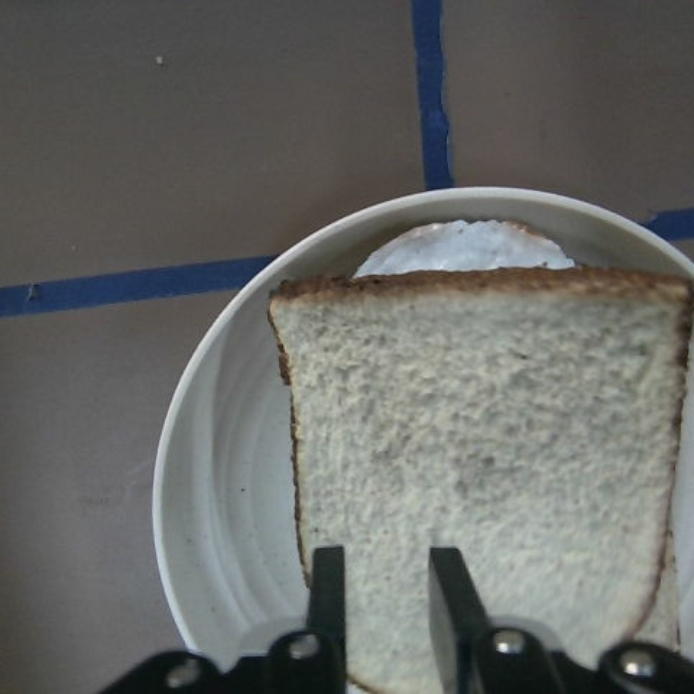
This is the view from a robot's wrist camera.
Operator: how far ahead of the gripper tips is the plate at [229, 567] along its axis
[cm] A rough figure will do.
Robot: 6 cm
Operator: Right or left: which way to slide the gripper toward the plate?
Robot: left
